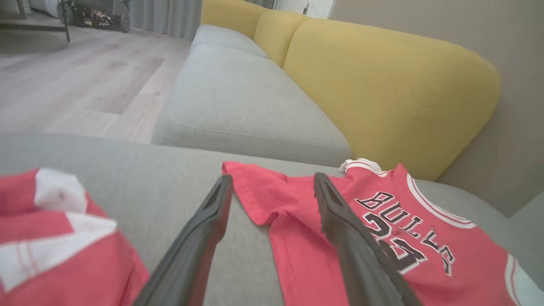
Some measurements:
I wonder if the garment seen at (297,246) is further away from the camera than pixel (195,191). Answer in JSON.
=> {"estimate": false}
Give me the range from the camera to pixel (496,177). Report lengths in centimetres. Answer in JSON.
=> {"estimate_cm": 58.6}
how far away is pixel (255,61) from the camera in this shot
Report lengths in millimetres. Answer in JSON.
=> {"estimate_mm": 1096}
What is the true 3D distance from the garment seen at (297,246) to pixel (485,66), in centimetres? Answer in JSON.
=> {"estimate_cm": 68.2}
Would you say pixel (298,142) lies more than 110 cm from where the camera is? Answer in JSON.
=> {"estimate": false}
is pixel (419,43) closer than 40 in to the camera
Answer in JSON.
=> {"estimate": true}
